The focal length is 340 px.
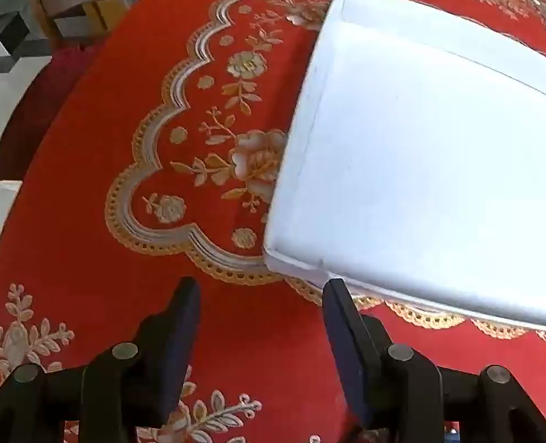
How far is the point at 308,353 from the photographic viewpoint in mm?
154

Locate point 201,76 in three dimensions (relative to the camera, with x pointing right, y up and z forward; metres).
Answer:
(-0.048, 0.098, 0.214)

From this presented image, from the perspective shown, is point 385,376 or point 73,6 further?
point 73,6

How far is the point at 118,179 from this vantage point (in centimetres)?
18.6

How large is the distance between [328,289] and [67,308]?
0.14m

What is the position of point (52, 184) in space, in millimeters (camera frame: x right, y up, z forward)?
(-141, 23, 186)

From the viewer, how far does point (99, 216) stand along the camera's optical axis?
0.18 metres

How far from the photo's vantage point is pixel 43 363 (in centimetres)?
14.7

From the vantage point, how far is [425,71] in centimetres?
21.4

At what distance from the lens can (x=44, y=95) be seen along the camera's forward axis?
0.63 meters

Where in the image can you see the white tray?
[303, 133]

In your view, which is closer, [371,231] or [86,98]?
[371,231]

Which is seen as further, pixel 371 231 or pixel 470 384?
pixel 371 231

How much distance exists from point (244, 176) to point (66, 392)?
0.14 m

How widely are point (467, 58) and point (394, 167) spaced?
0.14m

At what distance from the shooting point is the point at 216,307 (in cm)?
16.1

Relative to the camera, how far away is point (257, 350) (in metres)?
0.15

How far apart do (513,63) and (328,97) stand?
0.17 metres
